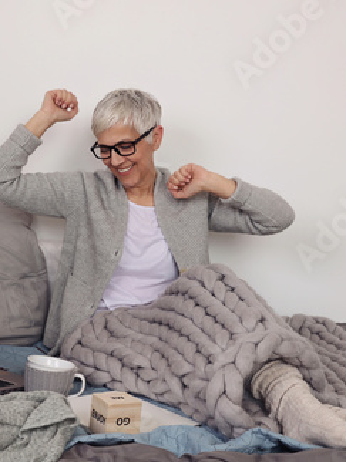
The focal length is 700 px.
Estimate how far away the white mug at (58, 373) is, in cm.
150.8
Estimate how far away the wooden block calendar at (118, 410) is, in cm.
138.9
